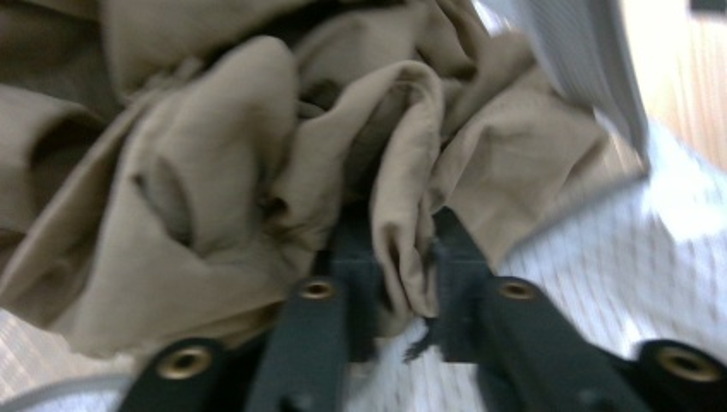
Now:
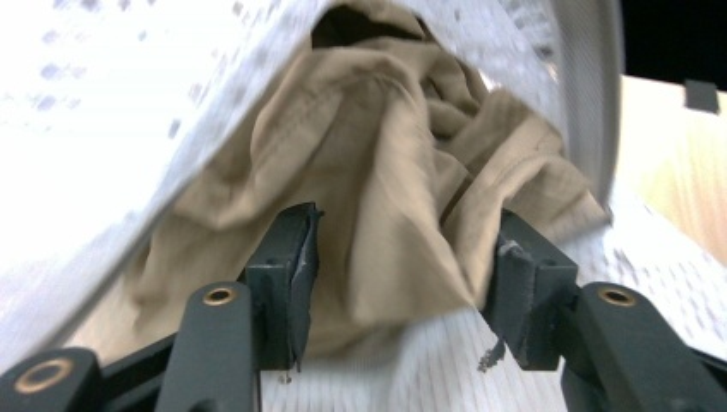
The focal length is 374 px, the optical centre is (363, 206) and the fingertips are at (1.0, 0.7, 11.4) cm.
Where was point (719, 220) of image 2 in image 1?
[721, 130]
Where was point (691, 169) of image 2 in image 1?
[693, 79]
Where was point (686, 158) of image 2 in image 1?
[687, 69]
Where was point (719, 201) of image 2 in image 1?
[722, 111]
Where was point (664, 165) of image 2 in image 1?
[664, 78]
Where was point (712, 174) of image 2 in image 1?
[716, 83]
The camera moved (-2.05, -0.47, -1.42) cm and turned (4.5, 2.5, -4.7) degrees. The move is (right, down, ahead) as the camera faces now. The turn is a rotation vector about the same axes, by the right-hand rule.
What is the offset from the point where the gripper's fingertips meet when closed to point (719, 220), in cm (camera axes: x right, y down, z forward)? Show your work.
In image 1: (721, 130)
Lens distortion: too large to triangulate
Estimated depth ≈ 21.7 cm
Right of the camera ≈ 20.9 cm
Down from the camera ≈ 0.8 cm
Offset = (right, down, depth) - fingertips = (20.9, 0.8, 21.7) - (1.0, 0.7, 11.4) = (19.9, 0.1, 10.3) cm
Is that point where the fingertips would close? no
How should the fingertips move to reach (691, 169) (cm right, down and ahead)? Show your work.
In image 1: (693, 79)
Lens distortion: too large to triangulate
Estimated depth ≈ 24.9 cm
Right of the camera ≈ 22.1 cm
Down from the camera ≈ -2.5 cm
Offset = (right, down, depth) - fingertips = (22.1, -2.5, 24.9) - (1.0, 0.7, 11.4) = (21.1, -3.2, 13.5) cm
Is that point where the fingertips would close? no
